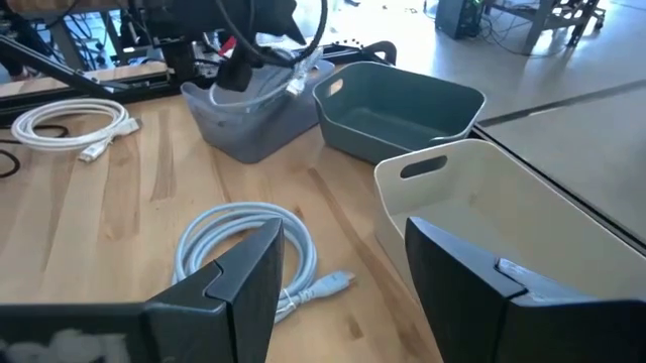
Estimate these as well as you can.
Query: I need to know whether the dark teal bin near (394, 111) is less than 0.85 m from the hand's fingertips. Return a boolean.
Result: true
Query: is the white bin near (480, 197) left of the jaws
Return a boolean.
Result: false
Query: Tell me how far into the scene the white bin near (480, 197) sits, measured from the camera. Report lengths in m. No need to be exact.
Result: 0.36 m
